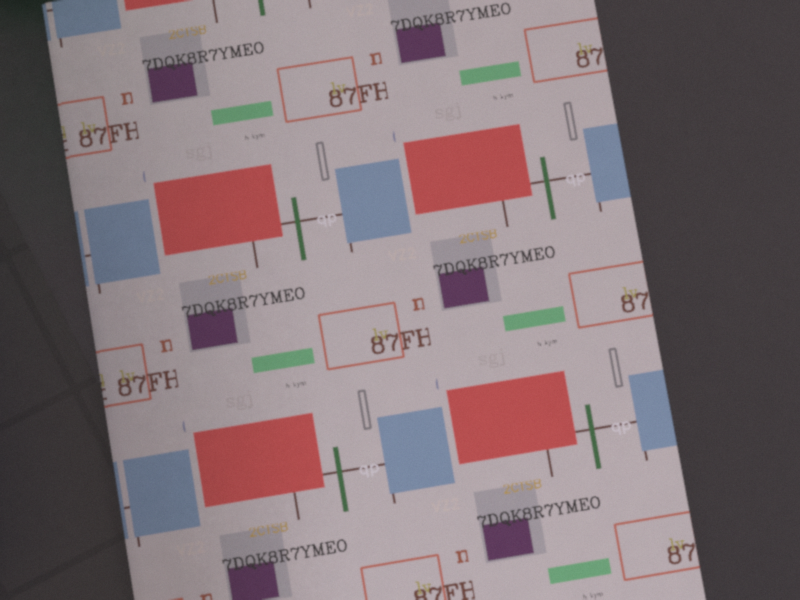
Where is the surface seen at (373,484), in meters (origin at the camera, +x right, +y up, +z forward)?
(-0.007, -0.049, 0.626)

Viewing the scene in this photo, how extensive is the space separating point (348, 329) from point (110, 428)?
6.8 centimetres

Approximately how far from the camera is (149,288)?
0.631 m

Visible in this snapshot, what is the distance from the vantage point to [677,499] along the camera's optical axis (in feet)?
2.062

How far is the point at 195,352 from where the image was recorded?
630 millimetres

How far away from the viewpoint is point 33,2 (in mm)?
657

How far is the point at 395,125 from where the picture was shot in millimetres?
640

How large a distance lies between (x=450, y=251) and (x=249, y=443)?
74 millimetres

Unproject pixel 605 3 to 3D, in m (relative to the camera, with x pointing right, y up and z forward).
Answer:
(0.057, 0.082, 0.662)

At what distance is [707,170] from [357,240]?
100mm

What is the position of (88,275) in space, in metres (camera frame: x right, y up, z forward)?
(-0.083, 0.006, 0.631)

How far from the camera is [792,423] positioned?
64.8 centimetres

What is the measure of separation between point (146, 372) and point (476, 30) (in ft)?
0.420

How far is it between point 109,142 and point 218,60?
0.037 meters

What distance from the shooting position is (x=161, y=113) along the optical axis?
25.12 inches

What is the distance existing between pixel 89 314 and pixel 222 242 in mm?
43

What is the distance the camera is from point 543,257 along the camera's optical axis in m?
0.636

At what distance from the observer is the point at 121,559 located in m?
0.636
